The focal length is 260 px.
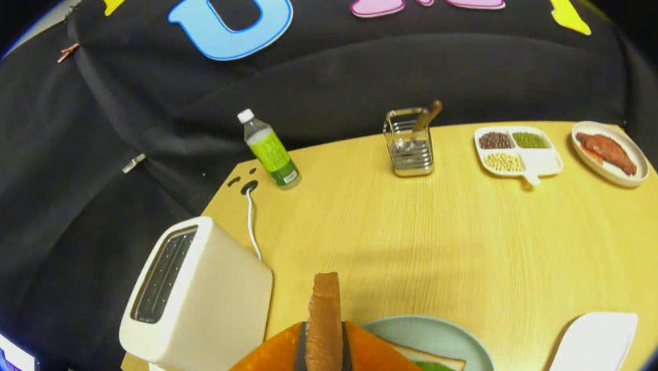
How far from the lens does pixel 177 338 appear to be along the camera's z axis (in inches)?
6.60

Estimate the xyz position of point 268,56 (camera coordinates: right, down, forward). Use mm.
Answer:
(-147, -378, 566)

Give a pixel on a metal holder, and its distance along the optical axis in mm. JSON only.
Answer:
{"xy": [409, 147], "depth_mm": 423}

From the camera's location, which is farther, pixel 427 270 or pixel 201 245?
pixel 427 270

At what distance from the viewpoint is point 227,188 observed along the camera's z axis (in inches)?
28.91

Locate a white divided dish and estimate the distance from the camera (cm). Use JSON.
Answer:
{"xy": [518, 151], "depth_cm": 38.2}

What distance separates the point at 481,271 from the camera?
266 mm

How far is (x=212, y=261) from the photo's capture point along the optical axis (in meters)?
0.256

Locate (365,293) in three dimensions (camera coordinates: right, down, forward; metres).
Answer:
(0.048, 0.157, 0.305)

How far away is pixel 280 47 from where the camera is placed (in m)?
0.545

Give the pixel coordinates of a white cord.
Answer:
[250, 221]

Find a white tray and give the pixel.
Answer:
(589, 357)

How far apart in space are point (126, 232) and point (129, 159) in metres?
0.316

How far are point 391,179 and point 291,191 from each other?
0.221 metres

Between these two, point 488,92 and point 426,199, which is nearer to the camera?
point 426,199

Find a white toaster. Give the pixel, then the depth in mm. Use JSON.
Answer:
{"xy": [201, 297], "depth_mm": 219}

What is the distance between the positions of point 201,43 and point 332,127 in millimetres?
469

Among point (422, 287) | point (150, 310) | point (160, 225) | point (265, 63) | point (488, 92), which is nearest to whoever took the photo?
point (150, 310)

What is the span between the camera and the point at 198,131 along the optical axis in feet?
2.542

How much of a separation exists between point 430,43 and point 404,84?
0.138 metres

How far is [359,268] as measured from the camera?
0.341 meters

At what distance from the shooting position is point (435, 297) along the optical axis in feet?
0.866

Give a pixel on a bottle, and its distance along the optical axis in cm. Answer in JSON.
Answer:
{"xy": [269, 151], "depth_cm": 52.6}
